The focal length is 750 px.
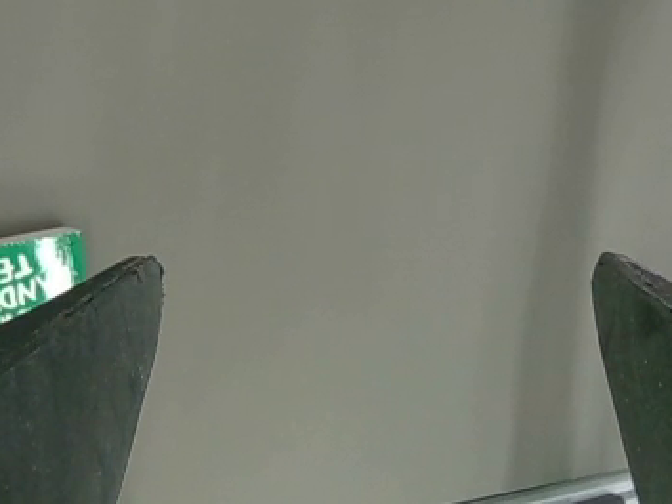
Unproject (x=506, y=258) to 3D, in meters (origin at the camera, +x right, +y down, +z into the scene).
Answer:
(0.132, 0.005, 0.572)

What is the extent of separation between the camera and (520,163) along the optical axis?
0.57 m

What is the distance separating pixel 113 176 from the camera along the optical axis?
0.38 m

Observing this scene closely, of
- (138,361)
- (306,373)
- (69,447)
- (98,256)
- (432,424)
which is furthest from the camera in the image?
(432,424)

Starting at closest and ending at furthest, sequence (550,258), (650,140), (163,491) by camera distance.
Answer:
(163,491)
(550,258)
(650,140)

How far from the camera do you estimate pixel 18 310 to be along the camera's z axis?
345 millimetres

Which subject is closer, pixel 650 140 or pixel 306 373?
pixel 306 373

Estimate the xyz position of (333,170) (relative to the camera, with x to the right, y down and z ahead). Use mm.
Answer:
(-1, -51, 465)

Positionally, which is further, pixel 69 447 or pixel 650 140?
pixel 650 140

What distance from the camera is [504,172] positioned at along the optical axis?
21.98 inches

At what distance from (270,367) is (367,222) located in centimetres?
11.0

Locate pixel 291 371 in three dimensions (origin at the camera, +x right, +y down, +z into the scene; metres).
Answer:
(-0.027, 0.072, 0.467)

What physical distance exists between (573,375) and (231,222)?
360 millimetres

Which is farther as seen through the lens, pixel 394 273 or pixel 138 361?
pixel 394 273

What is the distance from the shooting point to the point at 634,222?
2.203ft

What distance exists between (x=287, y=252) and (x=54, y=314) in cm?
33.9

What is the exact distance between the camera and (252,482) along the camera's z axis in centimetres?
46.2

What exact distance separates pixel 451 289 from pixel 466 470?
0.14m

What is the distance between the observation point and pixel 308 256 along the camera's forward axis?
0.46m

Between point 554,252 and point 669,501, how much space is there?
0.51 m

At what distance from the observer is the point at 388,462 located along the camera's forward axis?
1.722 ft

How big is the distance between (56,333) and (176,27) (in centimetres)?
31.7

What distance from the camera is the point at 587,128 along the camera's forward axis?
613mm
